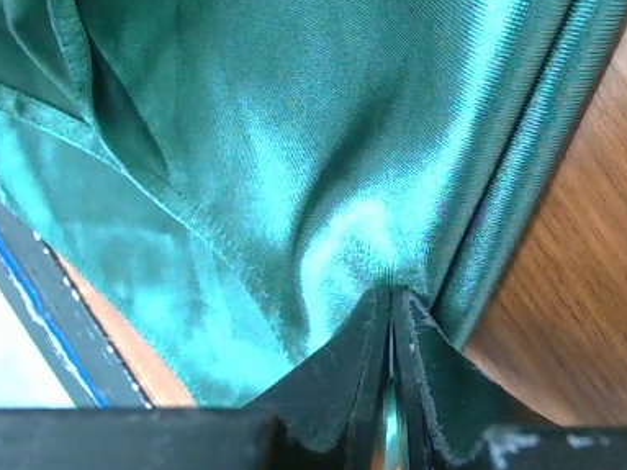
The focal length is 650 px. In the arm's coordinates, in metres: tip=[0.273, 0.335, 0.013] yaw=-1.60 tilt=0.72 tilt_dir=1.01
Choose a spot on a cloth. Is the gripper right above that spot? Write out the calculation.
Cloth: at (282, 63)
Spot straight below the gripper: (399, 294)
Gap right in the picture ≈ -0.032 m
Gap up in the picture ≈ 0.050 m
Picture right, in the arm's axes = (cos(yaw), sin(yaw)) = (cos(-1.60), sin(-1.60)) = (-0.029, -1.000)
Picture up, in the arm's axes = (-sin(yaw), cos(yaw)) = (1.000, -0.029)
Move = gap right · picture right + gap up · picture up = -0.032 · (-0.029, -1.000) + 0.050 · (1.000, -0.029) = (0.051, 0.031) m
New position = tip + move = (0.273, 0.335) + (0.051, 0.031) = (0.324, 0.366) m
Distance to move = √(0.051² + 0.031²) = 0.060 m
Lined up (within 0.02 m)? 0.060 ≥ 0.02, so no
